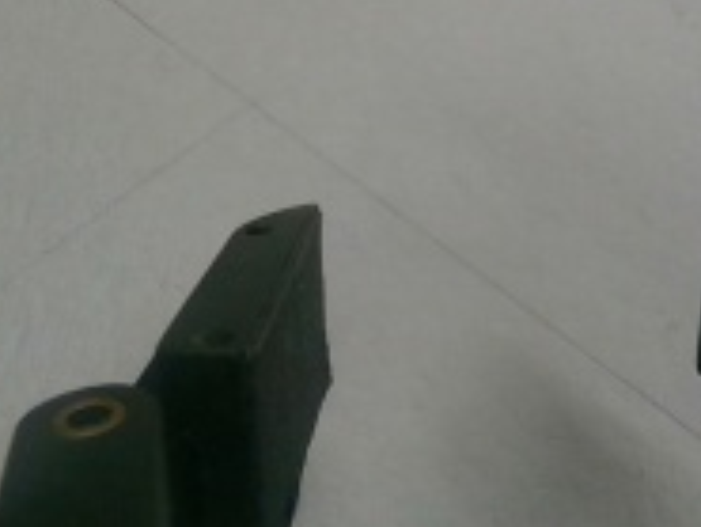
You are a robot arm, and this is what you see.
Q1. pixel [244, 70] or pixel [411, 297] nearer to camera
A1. Looks like pixel [411, 297].

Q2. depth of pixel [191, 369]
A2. About 72 millimeters from the camera.

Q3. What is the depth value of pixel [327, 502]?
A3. It's 127 millimeters away.

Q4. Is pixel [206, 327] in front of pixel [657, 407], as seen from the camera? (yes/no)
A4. yes

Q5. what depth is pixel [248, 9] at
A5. Close to 186 millimeters.

